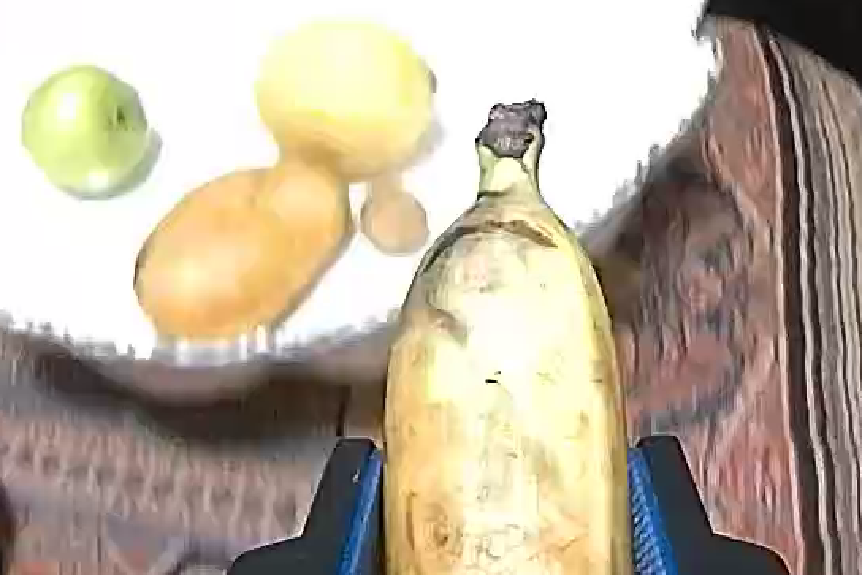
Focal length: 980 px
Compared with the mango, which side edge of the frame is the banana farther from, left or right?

Left.

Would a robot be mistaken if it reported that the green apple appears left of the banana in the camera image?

No.

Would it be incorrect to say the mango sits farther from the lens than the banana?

No.

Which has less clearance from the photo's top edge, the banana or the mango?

The mango.

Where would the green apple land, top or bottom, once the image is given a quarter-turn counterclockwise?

Bottom.

